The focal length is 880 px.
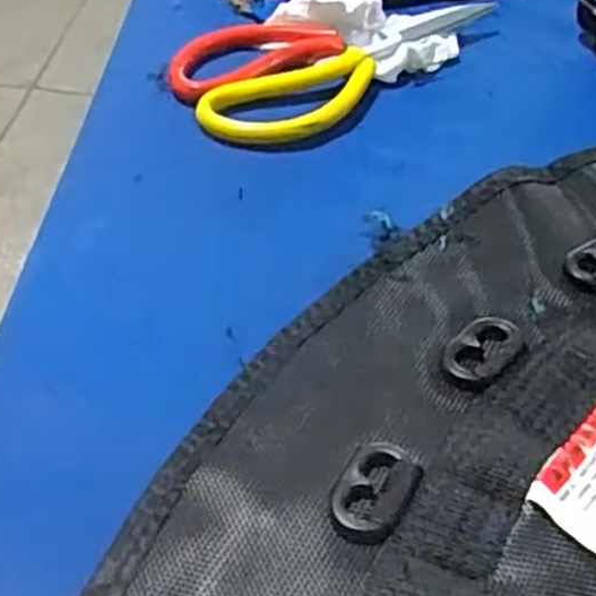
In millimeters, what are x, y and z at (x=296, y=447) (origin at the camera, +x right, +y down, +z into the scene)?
(0, 58, 335)

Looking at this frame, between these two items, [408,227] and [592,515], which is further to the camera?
[408,227]

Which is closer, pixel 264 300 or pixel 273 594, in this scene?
pixel 273 594

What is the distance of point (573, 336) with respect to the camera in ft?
1.228

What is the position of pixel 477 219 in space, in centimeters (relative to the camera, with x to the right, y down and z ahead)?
(8.8, -3.8, 42.9)

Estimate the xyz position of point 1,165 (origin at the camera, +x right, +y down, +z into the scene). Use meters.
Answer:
(-0.537, -0.239, 1.650)

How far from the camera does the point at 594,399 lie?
35.3 centimetres

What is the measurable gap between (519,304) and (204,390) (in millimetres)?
144

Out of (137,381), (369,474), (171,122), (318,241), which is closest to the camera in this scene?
(369,474)

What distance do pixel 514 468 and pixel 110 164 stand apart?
26.2 centimetres

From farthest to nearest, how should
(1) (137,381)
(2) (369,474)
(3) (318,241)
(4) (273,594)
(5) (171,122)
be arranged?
(5) (171,122), (3) (318,241), (1) (137,381), (2) (369,474), (4) (273,594)

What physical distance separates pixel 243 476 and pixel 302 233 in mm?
140

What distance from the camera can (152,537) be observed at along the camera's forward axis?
1.017ft

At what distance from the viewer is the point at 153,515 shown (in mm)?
316

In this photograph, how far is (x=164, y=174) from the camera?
45.7 cm

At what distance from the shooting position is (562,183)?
455mm

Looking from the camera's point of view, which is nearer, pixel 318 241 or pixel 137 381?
pixel 137 381

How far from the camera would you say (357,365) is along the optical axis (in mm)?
366

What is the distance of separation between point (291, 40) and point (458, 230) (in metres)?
0.186

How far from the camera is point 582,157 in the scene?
0.478 meters

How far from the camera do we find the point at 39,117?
5.732ft

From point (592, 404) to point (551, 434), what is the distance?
0.083ft

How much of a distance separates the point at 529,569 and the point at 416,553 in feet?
0.132
